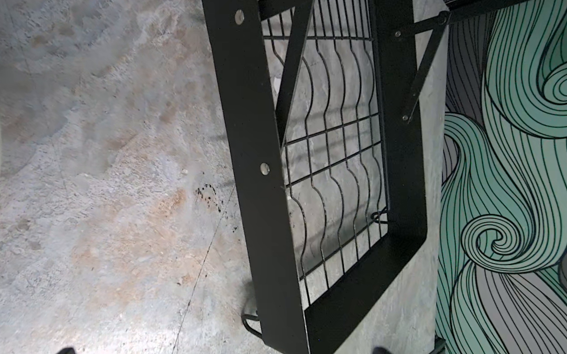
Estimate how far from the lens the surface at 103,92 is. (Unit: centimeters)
Approximately 17.7 cm.
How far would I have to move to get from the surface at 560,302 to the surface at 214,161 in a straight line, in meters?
Roughly 0.762 m.
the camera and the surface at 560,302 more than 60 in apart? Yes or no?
No
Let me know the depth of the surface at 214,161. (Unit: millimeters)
Depth: 247 mm.
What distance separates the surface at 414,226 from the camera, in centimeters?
The depth is 44.3 cm.
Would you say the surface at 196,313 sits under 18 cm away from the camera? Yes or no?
No
